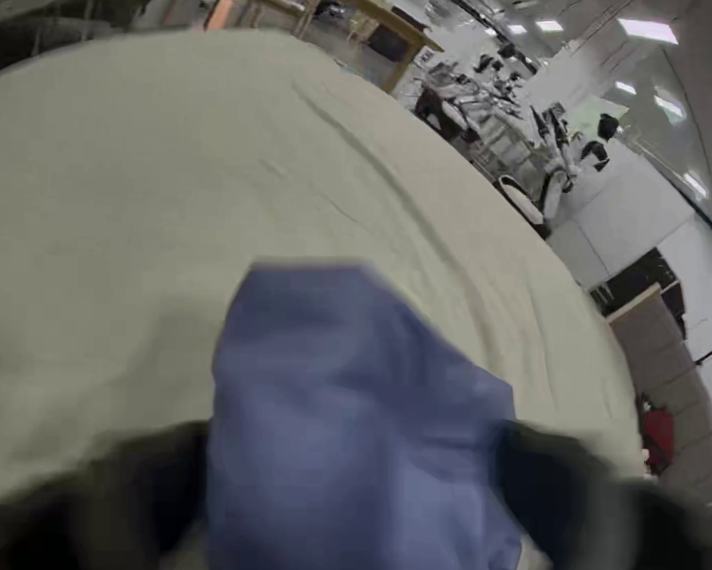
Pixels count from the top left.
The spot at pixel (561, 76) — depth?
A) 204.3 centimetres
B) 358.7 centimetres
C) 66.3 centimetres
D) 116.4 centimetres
B)
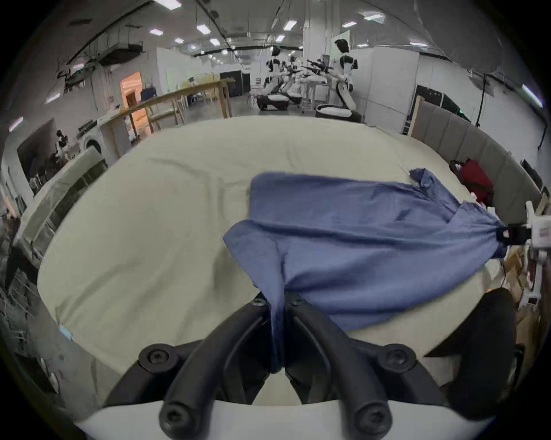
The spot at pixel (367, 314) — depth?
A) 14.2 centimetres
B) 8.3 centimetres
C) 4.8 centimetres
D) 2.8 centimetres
A)
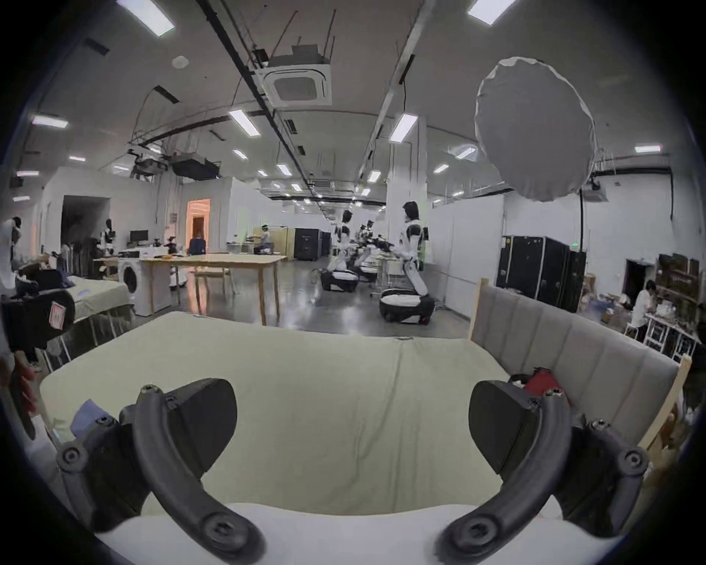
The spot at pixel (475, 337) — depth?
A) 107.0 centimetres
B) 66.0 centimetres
A)
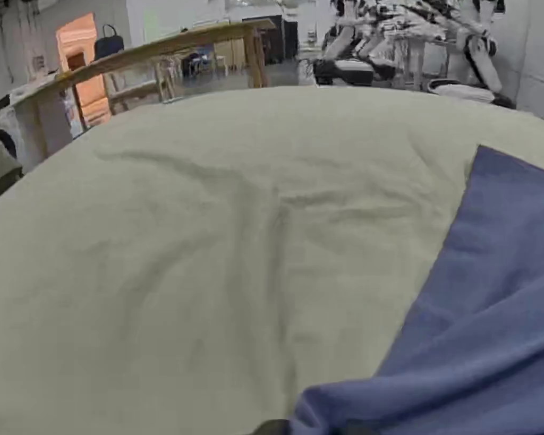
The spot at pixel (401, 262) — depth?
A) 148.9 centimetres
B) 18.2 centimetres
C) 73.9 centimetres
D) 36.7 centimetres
B)
